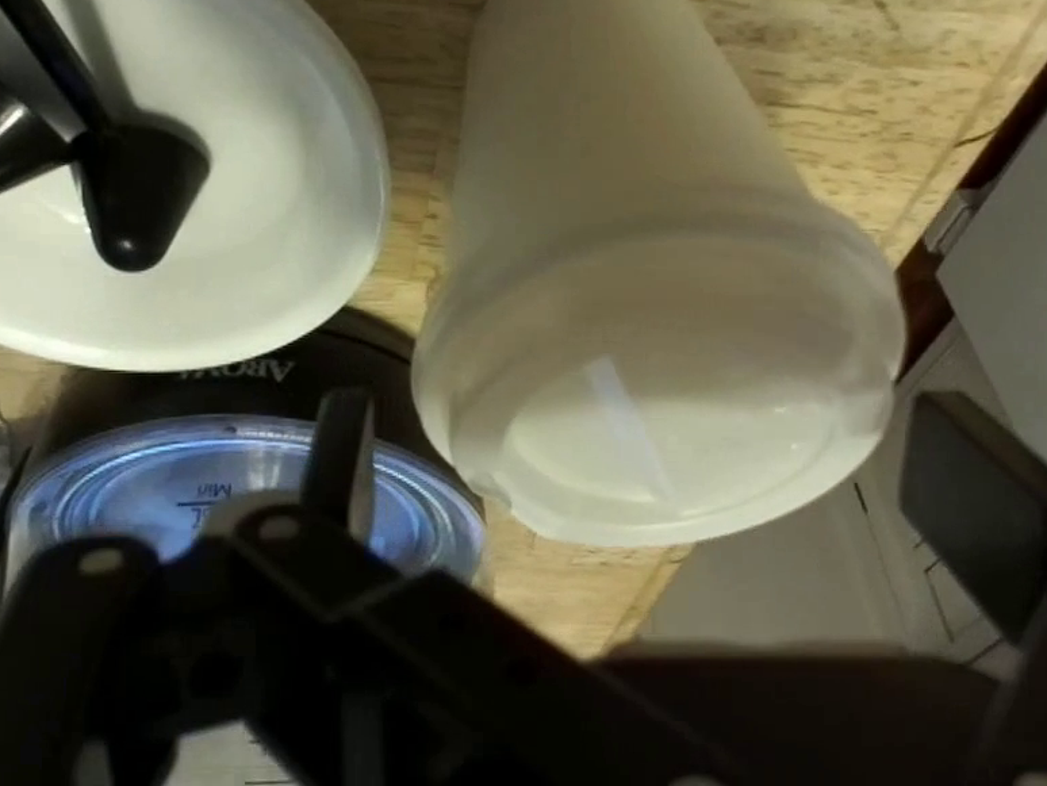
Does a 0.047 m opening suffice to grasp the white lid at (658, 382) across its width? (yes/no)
No.
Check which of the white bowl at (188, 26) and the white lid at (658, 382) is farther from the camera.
The white bowl.
